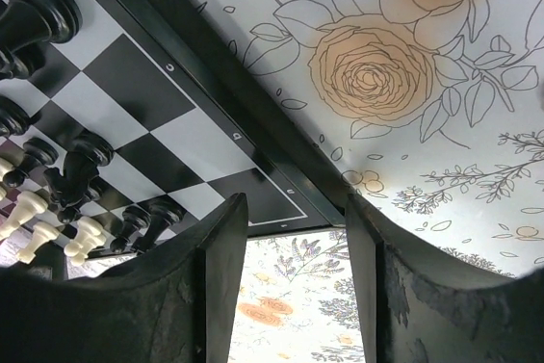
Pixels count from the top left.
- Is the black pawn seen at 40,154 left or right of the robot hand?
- left
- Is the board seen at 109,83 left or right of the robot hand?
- left
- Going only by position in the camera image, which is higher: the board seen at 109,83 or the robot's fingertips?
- The board seen at 109,83 is higher in the camera image.
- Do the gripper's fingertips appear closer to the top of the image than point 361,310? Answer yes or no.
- Yes.
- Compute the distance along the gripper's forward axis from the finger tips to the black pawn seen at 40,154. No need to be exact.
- I'd say 0.04 meters.
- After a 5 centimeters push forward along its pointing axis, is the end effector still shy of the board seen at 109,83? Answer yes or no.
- No
